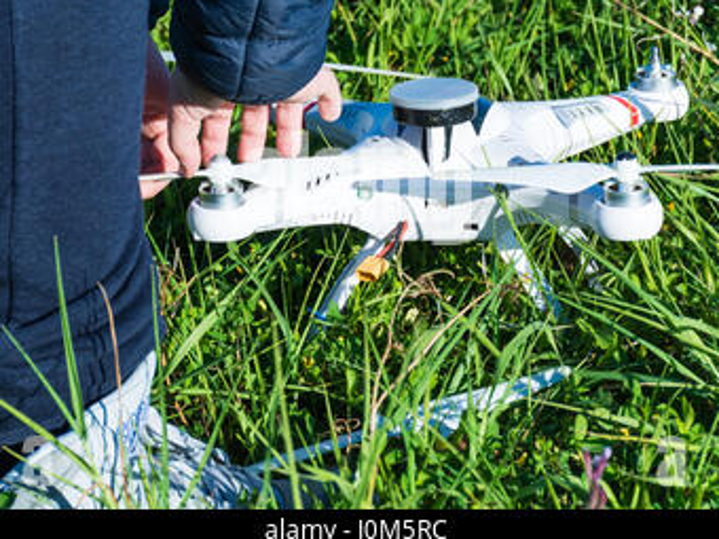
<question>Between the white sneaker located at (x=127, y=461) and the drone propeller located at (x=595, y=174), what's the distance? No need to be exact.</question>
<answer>1ft.</answer>
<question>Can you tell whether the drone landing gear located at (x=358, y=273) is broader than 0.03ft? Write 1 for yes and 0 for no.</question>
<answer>1</answer>
